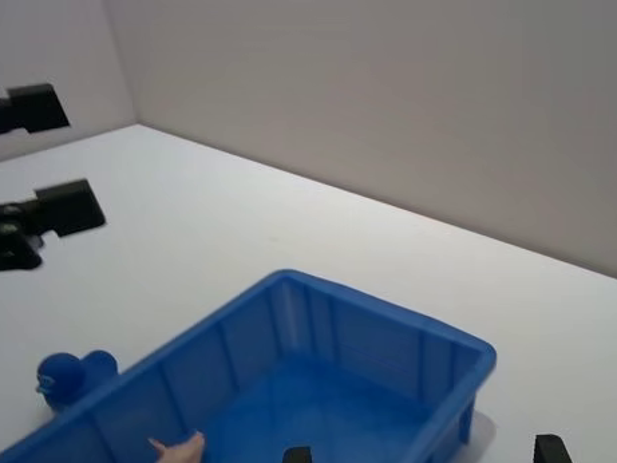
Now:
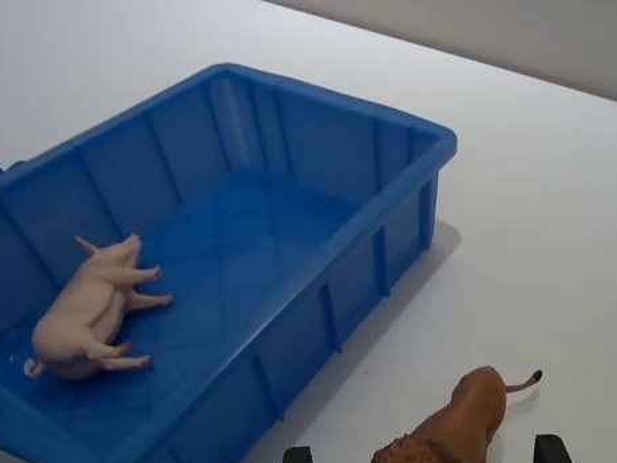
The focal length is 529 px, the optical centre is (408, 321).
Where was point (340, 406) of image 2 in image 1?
out of view
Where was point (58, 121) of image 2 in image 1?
[125, 298]
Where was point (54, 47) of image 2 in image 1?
[123, 223]
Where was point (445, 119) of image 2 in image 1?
[474, 301]
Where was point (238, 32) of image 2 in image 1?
[285, 209]
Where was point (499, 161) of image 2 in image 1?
[527, 346]
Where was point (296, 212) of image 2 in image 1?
[343, 401]
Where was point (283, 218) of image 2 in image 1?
[331, 408]
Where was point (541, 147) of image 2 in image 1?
[564, 331]
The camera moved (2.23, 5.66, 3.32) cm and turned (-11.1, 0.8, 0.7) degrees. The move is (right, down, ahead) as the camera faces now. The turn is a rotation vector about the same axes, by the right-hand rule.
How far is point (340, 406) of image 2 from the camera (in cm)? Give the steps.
In image 1: out of view, so can't triangulate
Depth ≈ 25.7 cm
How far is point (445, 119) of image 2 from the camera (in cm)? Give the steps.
In image 1: (474, 301)
Lens distortion: small
Without the rotation = (474, 301) rotated by (11.1, -0.8, -0.7) degrees = (467, 196)
Disparity in y = 196 - 119 = 77 px
Pixels from centre = 196 - 321 = -125 px
Depth = (focal length × move down - pixels from centre × move ahead) / disparity = (529 × 5.66 - (-125) × 3.32) / 77 = (2994.14 - (-415)) / 77 = 3409.14 / 77 = 44.3 cm
